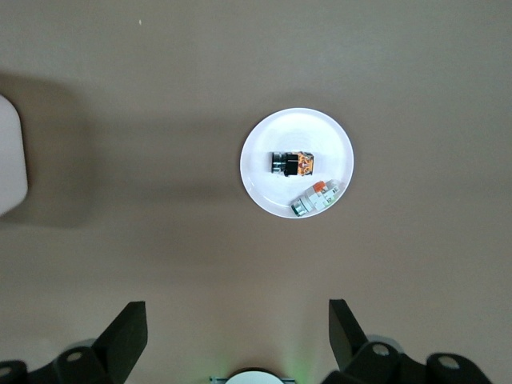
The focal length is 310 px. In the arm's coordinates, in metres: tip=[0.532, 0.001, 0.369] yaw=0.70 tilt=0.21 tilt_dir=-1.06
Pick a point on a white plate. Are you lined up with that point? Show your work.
White plate: pixel (305, 130)
Where the gripper would land: (257, 159)
Gap right in the picture ~ 0.076 m
Gap up in the picture ~ 0.048 m
Picture right, in the arm's axes = (cos(yaw), sin(yaw)) = (cos(0.70), sin(0.70)) = (0.765, 0.644)
Picture up, in the arm's axes = (-sin(yaw), cos(yaw)) = (-0.644, 0.765)
Move = gap right * picture right + gap up * picture up = 0.076 * (0.765, 0.644) + 0.048 * (-0.644, 0.765) = (0.027, 0.086) m
Goal = tip + move = (0.532, 0.001) + (0.027, 0.086) = (0.559, 0.087) m
Distance to move = sqrt(0.027**2 + 0.086**2) = 0.090 m
Lined up (within 0.02 m)? 0.090 >= 0.02, so no
